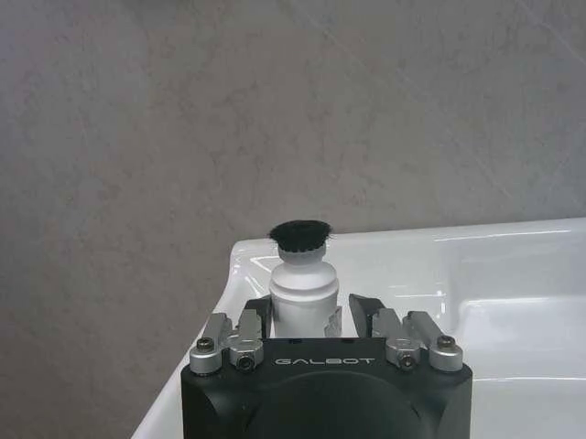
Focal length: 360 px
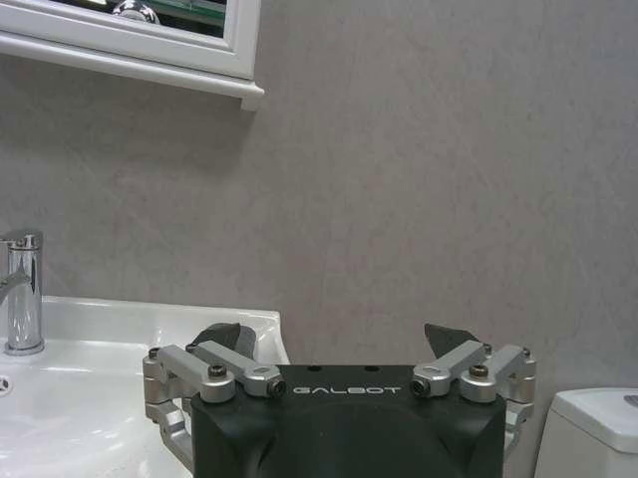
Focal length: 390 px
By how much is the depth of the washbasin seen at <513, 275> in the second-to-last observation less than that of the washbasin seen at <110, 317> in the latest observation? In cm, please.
33.6 cm.

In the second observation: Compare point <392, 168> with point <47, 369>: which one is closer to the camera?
Point <47, 369>.

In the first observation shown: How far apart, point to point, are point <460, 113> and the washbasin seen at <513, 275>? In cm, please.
About 15.5 cm.

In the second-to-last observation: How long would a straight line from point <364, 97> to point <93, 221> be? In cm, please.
About 34.0 cm.

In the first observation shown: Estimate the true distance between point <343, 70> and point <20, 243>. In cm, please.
About 45.6 cm.

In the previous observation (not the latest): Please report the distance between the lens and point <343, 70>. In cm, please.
About 31.2 cm.

